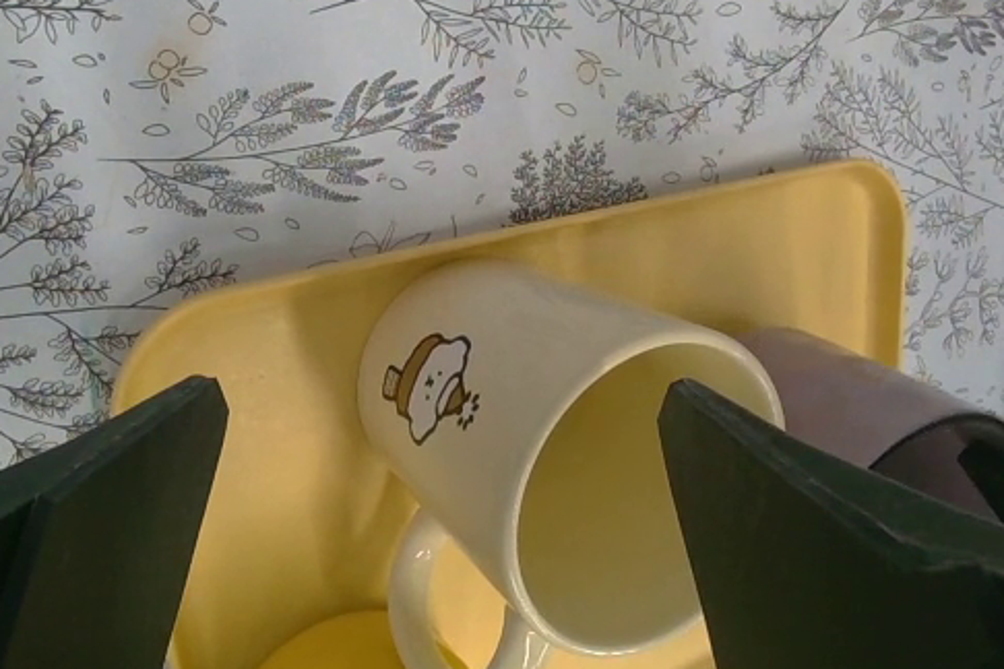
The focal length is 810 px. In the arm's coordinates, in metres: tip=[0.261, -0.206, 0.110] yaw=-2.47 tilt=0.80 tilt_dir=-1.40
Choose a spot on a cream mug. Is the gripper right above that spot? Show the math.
Cream mug: pixel (511, 385)
Where the gripper would land: (296, 298)
Error right in the image ~ 0.026 m
Error up in the image ~ -0.007 m
Image right, in the arm's axes = (cos(yaw), sin(yaw)) = (cos(-2.47), sin(-2.47)) = (-0.783, -0.622)
Image up, in the arm's axes = (-sin(yaw), cos(yaw)) = (0.622, -0.783)
Move = error right * image right + error up * image up = 0.026 * (-0.783, -0.622) + (-0.007) * (0.622, -0.783) = (-0.025, -0.011) m
New position = tip + move = (0.261, -0.206) + (-0.025, -0.011) = (0.236, -0.217) m
Distance to move = sqrt((-0.025)**2 + (-0.011)**2) = 0.027 m
Lined up (within 0.02 m)? 0.027 >= 0.02, so no
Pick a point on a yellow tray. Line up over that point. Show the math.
Yellow tray: pixel (800, 250)
Where the gripper would land: (296, 298)
Error right in the image ~ 0.204 m
Error up in the image ~ 0.003 m
Image right, in the arm's axes = (cos(yaw), sin(yaw)) = (cos(-2.47), sin(-2.47)) = (-0.783, -0.622)
Image up, in the arm's axes = (-sin(yaw), cos(yaw)) = (0.622, -0.783)
Move = error right * image right + error up * image up = 0.204 * (-0.783, -0.622) + 0.003 * (0.622, -0.783) = (-0.158, -0.129) m
New position = tip + move = (0.261, -0.206) + (-0.158, -0.129) = (0.103, -0.335) m
Distance to move = sqrt((-0.158)**2 + (-0.129)**2) = 0.204 m
Already lined up (within 0.02 m)? 0.204 >= 0.02, so no
